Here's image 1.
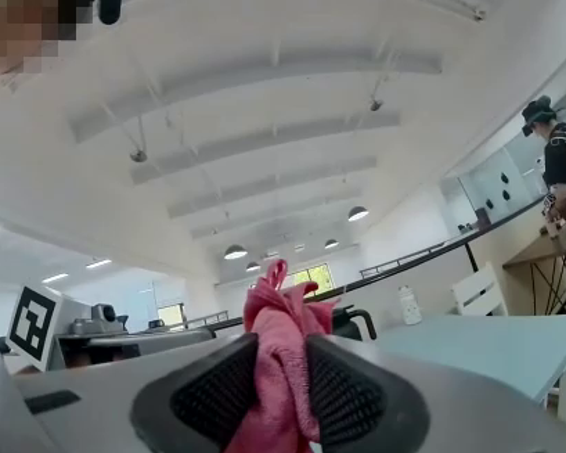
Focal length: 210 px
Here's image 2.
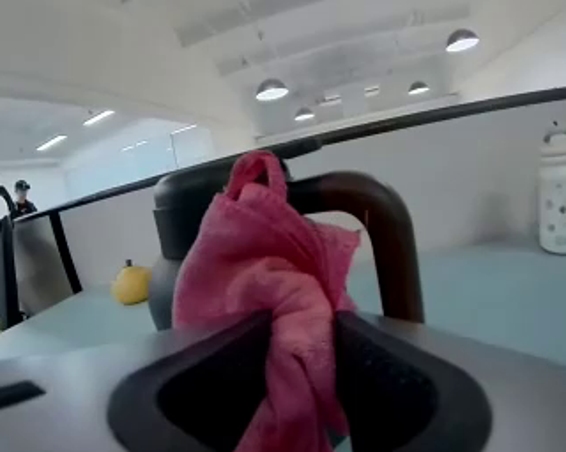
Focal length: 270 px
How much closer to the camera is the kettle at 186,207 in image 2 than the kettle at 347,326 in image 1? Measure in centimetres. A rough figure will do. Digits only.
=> 45
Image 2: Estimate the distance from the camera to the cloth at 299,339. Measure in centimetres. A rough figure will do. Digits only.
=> 10
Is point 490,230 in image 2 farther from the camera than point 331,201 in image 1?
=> no
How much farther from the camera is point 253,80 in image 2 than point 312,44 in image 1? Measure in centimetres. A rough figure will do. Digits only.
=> 299
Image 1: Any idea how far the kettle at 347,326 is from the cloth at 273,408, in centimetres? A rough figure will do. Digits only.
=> 60
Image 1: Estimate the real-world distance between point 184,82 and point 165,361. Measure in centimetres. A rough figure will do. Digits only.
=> 293
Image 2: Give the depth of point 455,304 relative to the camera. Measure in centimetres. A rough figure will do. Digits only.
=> 30
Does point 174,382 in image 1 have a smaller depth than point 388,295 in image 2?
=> yes
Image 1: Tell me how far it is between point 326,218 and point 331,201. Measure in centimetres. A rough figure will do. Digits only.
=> 75
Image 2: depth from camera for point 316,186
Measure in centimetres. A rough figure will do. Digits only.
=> 14
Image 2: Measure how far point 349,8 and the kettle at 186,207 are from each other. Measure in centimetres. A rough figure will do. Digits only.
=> 472
